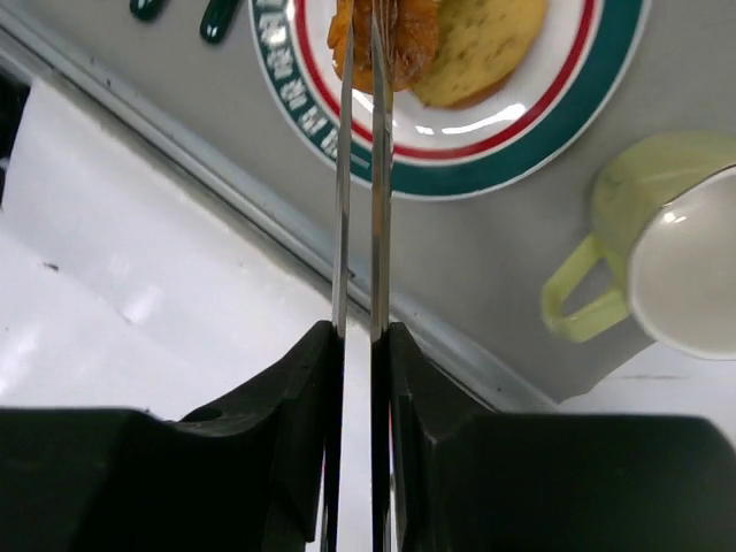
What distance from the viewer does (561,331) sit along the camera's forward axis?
8.40 inches

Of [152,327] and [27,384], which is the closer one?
[152,327]

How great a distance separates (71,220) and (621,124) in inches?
15.76

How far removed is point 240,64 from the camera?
0.897 ft

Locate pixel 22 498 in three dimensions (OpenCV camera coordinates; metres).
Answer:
(-0.024, 0.015, 0.031)

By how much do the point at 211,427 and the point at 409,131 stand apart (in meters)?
0.232

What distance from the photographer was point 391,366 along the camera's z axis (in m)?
0.109

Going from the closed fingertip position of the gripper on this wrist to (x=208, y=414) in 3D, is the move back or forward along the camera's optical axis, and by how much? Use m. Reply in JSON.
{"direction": "back", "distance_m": 0.075}

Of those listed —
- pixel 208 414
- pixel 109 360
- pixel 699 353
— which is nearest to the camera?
pixel 208 414

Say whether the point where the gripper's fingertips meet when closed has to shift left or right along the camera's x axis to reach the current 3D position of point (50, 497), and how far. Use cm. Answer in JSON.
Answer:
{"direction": "left", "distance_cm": 1.7}

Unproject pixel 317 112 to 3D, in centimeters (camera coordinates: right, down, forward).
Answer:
(-3.6, -9.5, 26.7)

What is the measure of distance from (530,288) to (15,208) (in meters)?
0.410

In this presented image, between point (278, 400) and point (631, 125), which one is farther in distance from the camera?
point (631, 125)

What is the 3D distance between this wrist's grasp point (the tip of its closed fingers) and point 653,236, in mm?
118

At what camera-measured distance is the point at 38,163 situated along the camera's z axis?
1.122 feet

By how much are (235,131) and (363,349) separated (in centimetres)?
18.4

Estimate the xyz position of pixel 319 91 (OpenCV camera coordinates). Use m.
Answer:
(-0.035, -0.106, 0.263)

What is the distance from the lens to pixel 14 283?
0.405m

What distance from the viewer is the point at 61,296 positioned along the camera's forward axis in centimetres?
40.1

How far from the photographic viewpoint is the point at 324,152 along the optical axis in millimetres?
271

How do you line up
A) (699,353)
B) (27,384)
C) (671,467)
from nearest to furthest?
(671,467) → (699,353) → (27,384)

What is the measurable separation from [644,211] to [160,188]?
0.308m

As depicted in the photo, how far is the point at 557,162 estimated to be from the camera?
262mm

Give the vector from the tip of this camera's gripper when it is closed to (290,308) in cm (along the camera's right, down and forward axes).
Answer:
(-6.3, 0.9, 20.4)

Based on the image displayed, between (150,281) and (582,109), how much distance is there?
13.36 inches

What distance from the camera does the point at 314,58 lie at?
257 millimetres
